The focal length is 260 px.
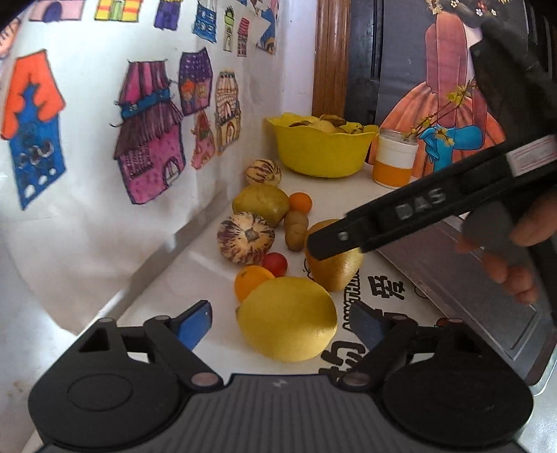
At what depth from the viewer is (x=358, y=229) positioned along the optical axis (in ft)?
0.433

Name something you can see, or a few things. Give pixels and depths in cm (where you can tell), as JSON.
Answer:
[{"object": "red tomato", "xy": [274, 264]}, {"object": "big yellow lemon", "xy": [289, 314], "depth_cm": 14.4}, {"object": "orange-and-white jar", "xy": [395, 162], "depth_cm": 43.1}, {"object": "yellow bowl", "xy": [320, 150], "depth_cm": 40.6}]

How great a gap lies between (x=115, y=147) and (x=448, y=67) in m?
0.911

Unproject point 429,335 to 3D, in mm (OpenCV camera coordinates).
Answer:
(54, 34, 78)

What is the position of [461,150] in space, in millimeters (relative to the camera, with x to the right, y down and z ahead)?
(626, -314, 692)

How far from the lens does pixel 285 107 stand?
56.0 centimetres

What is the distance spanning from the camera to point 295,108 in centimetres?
55.8

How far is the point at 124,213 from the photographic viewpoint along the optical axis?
16.1 cm

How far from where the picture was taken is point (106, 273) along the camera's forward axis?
0.476 ft

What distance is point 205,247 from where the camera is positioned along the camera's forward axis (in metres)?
0.259

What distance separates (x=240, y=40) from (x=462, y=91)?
0.352m

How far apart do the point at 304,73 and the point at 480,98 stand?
630 millimetres

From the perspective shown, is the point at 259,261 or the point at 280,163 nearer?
the point at 259,261

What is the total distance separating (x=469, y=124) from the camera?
25.00 inches

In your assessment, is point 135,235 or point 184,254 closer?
point 135,235

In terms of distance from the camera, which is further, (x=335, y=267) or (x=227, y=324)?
(x=335, y=267)

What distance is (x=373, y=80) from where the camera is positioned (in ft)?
2.123

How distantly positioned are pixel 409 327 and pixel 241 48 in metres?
0.367
